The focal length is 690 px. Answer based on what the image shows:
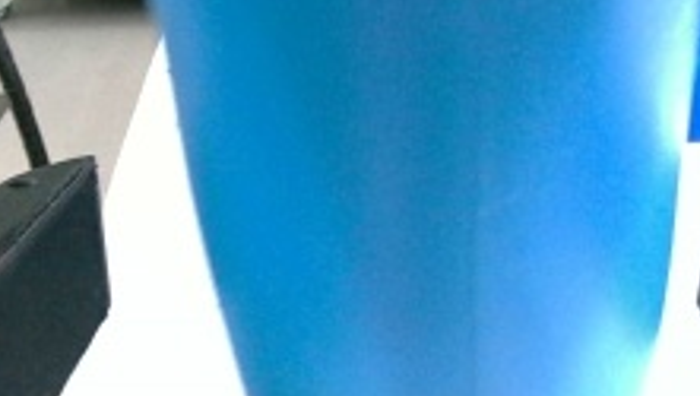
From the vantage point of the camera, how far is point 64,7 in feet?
6.498

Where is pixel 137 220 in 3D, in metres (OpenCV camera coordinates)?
(-0.084, 0.009, 0.273)

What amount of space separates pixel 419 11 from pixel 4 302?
5.2 centimetres

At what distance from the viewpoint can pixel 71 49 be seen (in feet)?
5.818

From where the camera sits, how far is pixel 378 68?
6.0 cm

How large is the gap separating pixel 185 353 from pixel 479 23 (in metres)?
0.189

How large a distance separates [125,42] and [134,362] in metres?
1.728

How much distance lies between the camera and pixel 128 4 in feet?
6.502

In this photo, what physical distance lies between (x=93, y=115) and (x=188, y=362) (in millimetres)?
1437

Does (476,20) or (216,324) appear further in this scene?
(216,324)

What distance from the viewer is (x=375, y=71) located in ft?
0.198

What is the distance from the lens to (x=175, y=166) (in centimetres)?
30.1

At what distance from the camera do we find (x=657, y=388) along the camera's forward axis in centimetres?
21.0

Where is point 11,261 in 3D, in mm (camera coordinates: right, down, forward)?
(-36, 7, 73)

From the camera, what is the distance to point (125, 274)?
251 mm
